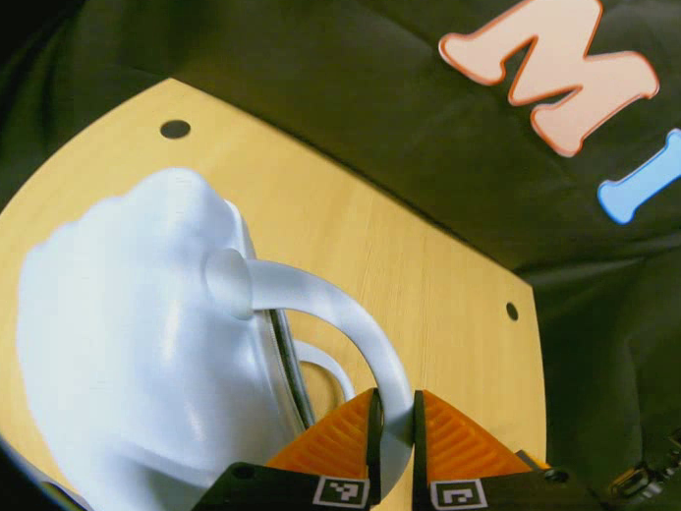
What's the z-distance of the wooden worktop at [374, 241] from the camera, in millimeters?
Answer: It's 574 millimeters away.
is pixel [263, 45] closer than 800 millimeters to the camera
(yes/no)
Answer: yes
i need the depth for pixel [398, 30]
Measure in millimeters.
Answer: The depth is 338 millimeters.
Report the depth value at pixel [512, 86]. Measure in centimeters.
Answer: Estimated at 36 centimeters.
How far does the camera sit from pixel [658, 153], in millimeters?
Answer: I'd estimate 346 millimeters.
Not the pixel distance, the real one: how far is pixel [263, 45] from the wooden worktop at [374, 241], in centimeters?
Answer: Looks like 45 centimeters.
